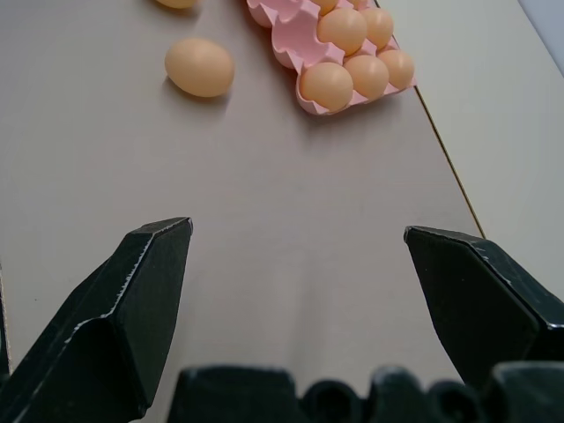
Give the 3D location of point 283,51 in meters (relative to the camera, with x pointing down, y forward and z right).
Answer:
(-0.127, 0.277, 0.004)

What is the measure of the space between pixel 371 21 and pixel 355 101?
0.304ft

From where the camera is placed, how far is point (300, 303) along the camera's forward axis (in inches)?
8.39

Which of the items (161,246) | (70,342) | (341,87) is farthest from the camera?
(341,87)

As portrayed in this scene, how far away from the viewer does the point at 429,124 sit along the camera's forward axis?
359 mm

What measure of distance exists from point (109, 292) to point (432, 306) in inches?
3.01

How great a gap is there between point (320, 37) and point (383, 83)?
2.71 inches

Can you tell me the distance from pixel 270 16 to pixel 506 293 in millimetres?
275

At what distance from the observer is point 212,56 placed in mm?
235

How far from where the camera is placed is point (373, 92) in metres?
0.294

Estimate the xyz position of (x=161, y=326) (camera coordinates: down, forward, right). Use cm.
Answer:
(2.6, 7.6, -2.6)

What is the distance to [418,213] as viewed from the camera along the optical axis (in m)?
0.299

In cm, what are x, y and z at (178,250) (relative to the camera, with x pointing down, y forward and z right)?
(1.0, 9.0, -2.6)

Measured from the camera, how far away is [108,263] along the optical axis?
0.065m

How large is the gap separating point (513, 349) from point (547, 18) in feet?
2.401

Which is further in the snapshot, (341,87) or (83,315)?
(341,87)

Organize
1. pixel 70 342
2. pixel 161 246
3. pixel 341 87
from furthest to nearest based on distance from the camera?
pixel 341 87 > pixel 161 246 > pixel 70 342

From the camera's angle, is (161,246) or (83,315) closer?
(83,315)

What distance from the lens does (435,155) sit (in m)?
0.345

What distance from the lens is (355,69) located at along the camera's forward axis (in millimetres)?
293

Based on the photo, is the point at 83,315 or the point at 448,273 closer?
the point at 83,315

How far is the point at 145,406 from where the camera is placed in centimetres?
6.7

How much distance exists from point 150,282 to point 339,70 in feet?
0.821
